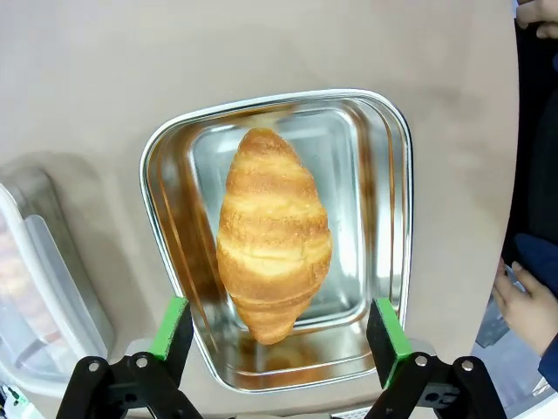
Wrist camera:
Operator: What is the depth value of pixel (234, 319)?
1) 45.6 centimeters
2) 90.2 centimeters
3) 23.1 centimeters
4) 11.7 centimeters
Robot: 3
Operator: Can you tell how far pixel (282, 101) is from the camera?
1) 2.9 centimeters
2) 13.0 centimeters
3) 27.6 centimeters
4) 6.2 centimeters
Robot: 2
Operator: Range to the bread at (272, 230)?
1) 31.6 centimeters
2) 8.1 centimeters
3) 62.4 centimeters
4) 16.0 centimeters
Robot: 4
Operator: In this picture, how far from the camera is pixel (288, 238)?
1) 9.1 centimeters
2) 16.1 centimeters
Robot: 2
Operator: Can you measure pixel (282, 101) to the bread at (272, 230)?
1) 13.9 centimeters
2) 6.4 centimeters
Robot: 2
